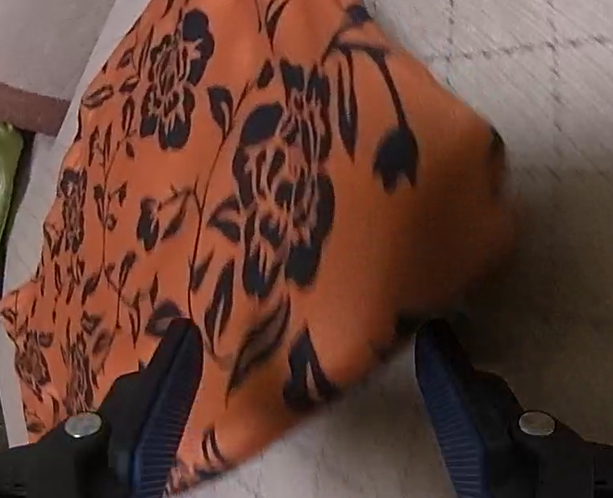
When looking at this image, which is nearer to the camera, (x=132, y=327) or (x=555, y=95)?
(x=555, y=95)

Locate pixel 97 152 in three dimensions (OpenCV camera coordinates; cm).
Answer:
(-12.9, -5.7, 28.5)

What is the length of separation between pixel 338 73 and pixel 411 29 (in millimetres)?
42

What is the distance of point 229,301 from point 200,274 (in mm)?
24

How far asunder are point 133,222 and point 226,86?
95 millimetres

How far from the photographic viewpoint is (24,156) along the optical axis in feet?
2.112

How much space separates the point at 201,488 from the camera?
0.214 meters

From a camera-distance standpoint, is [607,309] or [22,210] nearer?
[607,309]

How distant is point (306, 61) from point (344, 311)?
2.62 inches

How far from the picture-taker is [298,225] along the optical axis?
12.7 centimetres

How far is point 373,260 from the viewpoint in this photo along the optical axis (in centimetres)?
10.6

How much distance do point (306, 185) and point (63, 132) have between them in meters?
0.523

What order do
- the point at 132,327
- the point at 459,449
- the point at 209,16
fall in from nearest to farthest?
the point at 459,449
the point at 209,16
the point at 132,327

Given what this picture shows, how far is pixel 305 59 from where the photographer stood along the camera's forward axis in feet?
0.418

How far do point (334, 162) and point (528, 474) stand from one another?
77 millimetres

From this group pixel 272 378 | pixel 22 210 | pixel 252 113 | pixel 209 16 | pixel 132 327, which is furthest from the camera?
pixel 22 210

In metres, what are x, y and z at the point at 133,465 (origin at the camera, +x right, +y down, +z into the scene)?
(-0.028, 0.037, 0.074)

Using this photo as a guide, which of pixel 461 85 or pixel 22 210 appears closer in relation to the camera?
pixel 461 85

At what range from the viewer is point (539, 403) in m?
0.102

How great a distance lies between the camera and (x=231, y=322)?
0.495ft

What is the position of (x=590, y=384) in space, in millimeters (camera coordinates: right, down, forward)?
(61, 31, 93)

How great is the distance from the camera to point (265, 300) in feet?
0.450

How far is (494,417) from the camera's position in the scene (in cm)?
8.1
